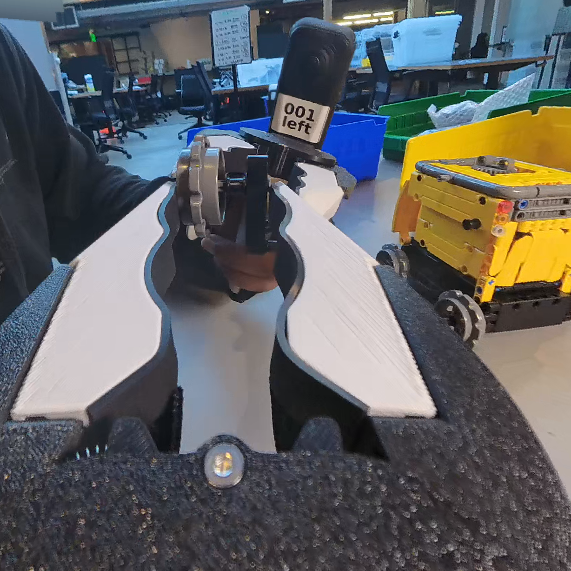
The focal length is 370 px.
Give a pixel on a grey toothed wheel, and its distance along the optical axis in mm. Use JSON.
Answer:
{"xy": [201, 191], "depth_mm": 124}

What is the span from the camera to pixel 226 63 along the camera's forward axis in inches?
82.46

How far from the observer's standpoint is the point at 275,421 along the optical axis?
0.778ft

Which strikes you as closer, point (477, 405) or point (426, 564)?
point (426, 564)

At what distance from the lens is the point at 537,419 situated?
0.245 metres

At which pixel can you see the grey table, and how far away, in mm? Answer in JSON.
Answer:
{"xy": [555, 380], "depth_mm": 270}

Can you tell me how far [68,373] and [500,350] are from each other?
0.949ft

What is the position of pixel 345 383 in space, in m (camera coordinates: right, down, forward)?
(0.010, 0.017, 0.073)

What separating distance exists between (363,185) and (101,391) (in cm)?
60.8

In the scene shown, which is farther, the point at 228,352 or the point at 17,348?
the point at 228,352

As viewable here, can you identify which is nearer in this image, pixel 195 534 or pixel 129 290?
pixel 195 534

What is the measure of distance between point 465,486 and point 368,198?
0.538 m

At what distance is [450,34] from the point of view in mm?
3613

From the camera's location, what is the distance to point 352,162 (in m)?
0.604

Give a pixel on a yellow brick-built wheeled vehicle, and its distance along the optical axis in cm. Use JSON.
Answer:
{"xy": [496, 235], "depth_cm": 26.8}

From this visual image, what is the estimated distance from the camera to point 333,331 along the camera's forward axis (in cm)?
8.1

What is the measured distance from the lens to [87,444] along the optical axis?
6.3cm

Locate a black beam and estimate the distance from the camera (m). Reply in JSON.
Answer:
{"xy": [256, 202], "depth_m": 0.139}

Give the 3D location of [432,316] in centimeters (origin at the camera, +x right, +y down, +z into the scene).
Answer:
(3.0, 0.5, 8.8)

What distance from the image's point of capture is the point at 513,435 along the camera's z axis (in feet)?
0.230
